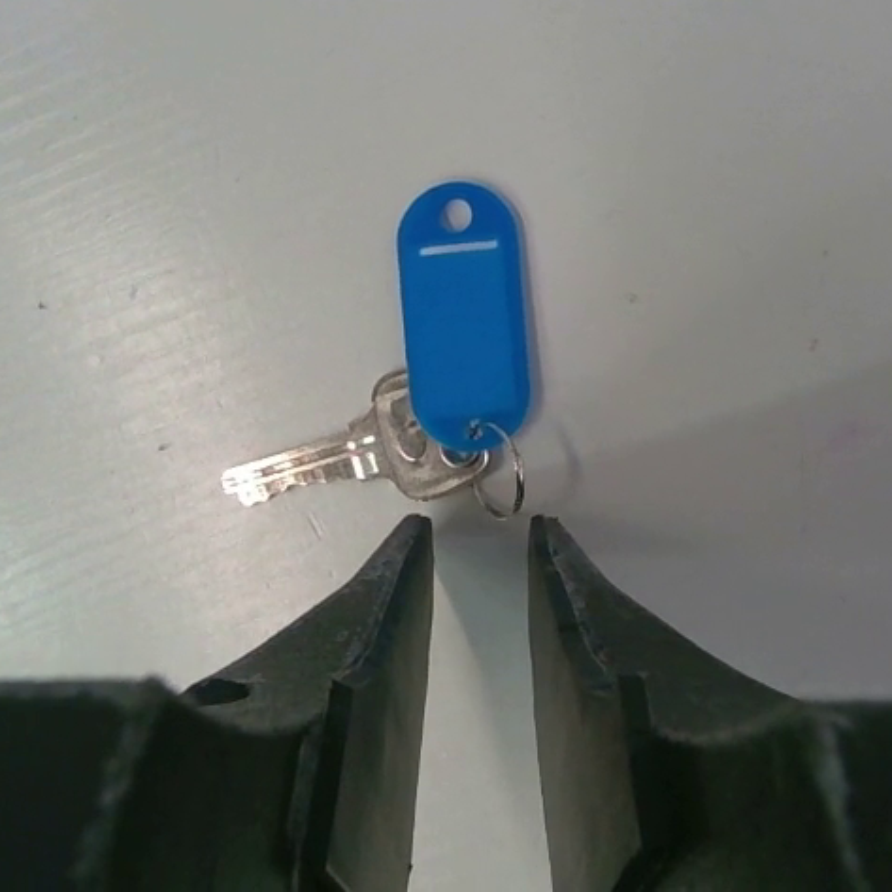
Q1. Is the gripper opening of 50 mm wide enough to fit around the blue tag? Answer yes or no.
A1. Yes.

Q2. Judging by the image, which way, down or up, should the blue tag go to reach the small key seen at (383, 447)?
A2. Down.

